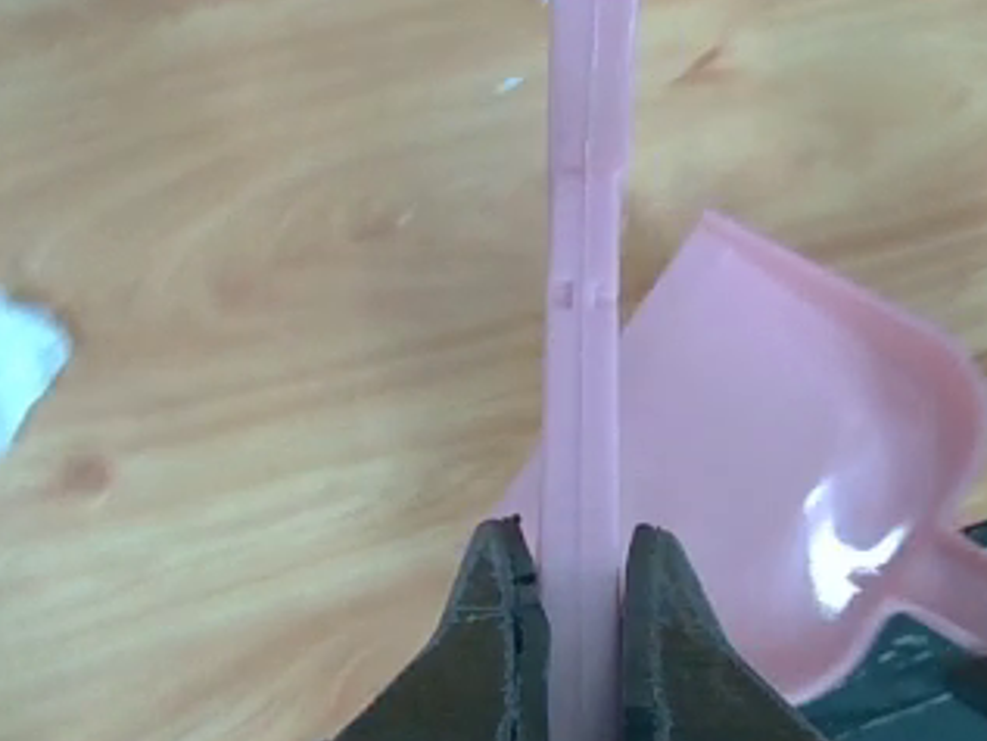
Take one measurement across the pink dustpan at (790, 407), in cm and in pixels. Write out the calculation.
Real size ≈ 12.9 cm
Endpoints: (724, 219), (871, 639)
Size in pixels = sqrt((871 - 724)^2 + (639 - 219)^2) = 445 px
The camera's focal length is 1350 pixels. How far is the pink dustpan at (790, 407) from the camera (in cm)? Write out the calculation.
Distance = focal length * real size / size in pixels = 1350 * 12.9 / 445 = 39.1 cm
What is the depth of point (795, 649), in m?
0.39
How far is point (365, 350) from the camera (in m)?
0.47
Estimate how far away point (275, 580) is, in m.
0.47
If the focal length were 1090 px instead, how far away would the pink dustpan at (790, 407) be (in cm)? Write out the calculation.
Distance = focal length * real size / size in pixels = 1090 * 12.9 / 445 = 31.6 cm
